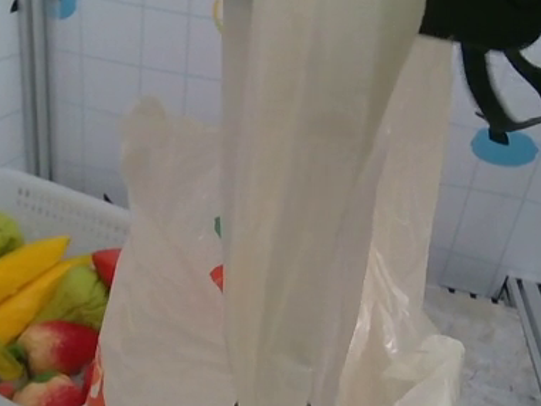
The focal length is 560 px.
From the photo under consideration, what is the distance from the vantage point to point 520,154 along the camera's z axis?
2.423ft

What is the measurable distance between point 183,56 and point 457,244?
0.473 meters

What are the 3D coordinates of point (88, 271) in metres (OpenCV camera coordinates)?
(-0.178, 0.068, 0.539)

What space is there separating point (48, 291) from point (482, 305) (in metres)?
0.529

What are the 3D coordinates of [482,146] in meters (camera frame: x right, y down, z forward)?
(0.281, -0.074, 0.745)

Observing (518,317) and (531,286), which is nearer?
(518,317)

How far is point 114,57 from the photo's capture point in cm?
80.8

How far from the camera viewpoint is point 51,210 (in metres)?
0.613

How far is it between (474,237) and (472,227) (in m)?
0.016

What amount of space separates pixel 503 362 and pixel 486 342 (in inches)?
1.33

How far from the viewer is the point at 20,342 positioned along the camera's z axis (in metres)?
0.474

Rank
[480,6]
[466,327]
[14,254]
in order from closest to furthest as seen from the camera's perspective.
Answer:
[480,6], [14,254], [466,327]

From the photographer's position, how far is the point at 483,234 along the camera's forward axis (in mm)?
790

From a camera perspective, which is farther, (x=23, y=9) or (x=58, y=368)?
(x=23, y=9)

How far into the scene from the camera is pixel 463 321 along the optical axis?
684mm

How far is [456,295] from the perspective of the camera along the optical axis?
2.419 ft

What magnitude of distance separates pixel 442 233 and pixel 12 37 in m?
0.667

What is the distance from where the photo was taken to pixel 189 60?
30.99 inches

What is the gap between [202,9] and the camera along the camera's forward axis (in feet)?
2.481

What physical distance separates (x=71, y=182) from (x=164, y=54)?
0.274 metres

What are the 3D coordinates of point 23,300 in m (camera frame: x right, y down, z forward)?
(-0.235, 0.093, 0.521)

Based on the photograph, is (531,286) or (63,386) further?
(531,286)

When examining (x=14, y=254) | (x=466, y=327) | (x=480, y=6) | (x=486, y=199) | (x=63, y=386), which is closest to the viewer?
(x=480, y=6)
